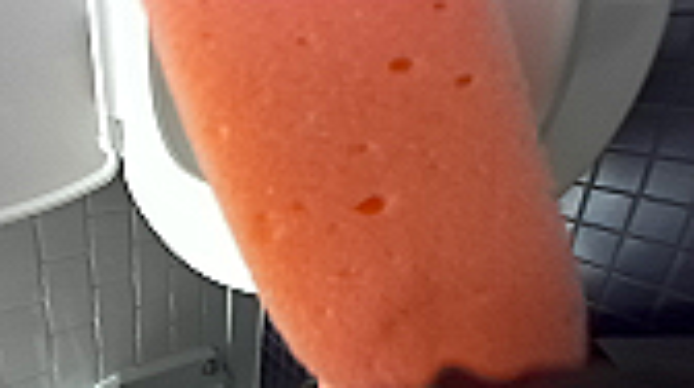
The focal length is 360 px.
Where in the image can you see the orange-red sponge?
(382, 196)

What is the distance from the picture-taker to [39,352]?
724mm

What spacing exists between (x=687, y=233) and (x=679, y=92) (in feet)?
0.54

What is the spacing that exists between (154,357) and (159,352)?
1.2 cm

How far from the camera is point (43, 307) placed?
27.82 inches

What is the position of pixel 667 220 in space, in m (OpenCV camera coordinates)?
(0.397, 0.028, 0.431)

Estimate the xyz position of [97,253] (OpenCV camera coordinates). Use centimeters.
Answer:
(-49.6, 11.7, 74.1)

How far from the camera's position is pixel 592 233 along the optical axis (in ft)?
1.57

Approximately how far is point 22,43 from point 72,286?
19.31 inches

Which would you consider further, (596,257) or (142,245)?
(142,245)

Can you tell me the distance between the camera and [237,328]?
0.95m

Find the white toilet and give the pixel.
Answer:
[179,220]

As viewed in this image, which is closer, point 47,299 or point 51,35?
point 51,35

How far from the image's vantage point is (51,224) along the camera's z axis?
677mm

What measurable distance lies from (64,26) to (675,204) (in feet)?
2.62

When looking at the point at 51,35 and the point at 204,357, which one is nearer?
the point at 51,35

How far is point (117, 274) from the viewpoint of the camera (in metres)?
0.78

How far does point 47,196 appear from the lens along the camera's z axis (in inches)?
17.89

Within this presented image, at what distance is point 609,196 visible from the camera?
463 mm
